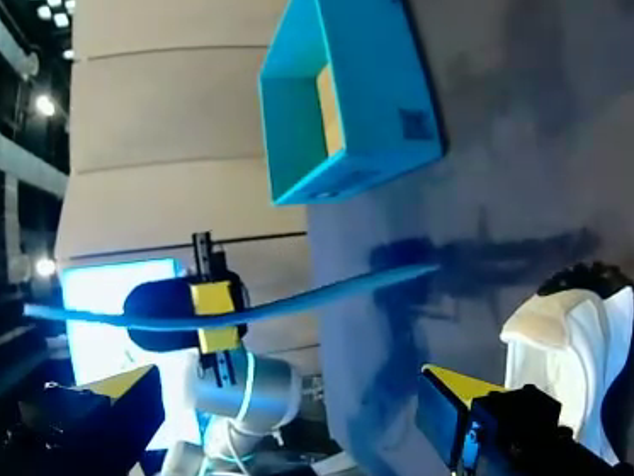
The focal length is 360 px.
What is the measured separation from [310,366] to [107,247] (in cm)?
138.7

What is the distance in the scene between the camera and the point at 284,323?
81.16 inches

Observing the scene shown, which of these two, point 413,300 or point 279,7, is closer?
point 413,300

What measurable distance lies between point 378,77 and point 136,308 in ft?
1.214

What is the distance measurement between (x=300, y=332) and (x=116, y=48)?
223.5cm

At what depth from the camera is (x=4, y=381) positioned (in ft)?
10.513

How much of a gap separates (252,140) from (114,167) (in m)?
0.932

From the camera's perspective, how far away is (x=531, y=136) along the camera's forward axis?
0.299m

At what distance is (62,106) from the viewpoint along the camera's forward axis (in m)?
4.208

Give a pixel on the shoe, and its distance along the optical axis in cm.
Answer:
[573,344], 18.6 cm

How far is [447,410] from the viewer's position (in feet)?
0.292

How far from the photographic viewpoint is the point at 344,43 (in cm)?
39.3

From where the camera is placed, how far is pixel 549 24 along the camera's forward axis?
9.42 inches

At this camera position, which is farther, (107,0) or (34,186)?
(34,186)

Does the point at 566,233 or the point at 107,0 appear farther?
the point at 107,0

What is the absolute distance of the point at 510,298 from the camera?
1.141 feet

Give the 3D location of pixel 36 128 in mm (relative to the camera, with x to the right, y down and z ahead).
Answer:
(-4327, -1746, 4126)

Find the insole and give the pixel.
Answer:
(322, 296)

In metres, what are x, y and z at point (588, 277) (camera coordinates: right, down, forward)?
(0.244, 0.034, 0.251)
